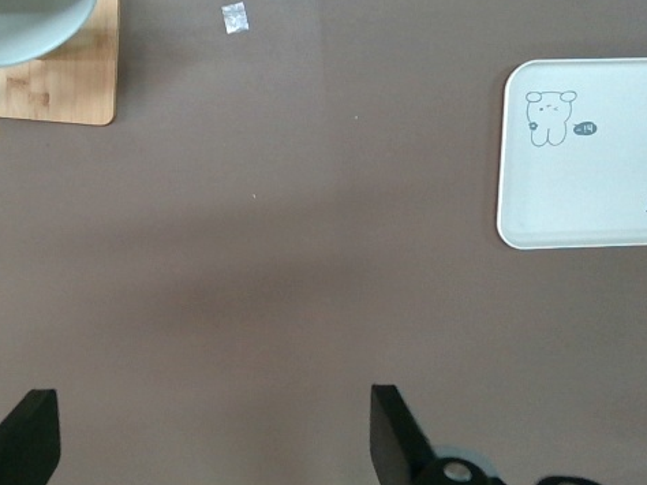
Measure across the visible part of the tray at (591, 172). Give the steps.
Physical span ≈ 21.9 cm
Opposite edges: (590, 60), (590, 246)
Span in the image = 246 - 60 = 186 px
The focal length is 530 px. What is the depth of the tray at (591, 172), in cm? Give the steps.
Depth = focal length × physical span / span in the image = 530 × 21.9 / 186 = 62.4 cm
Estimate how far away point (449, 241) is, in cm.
63.0
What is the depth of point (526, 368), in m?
0.665
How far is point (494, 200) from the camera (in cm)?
62.3
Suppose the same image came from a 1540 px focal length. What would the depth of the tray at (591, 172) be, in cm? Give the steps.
Depth = focal length × physical span / span in the image = 1540 × 21.9 / 186 = 181.3 cm
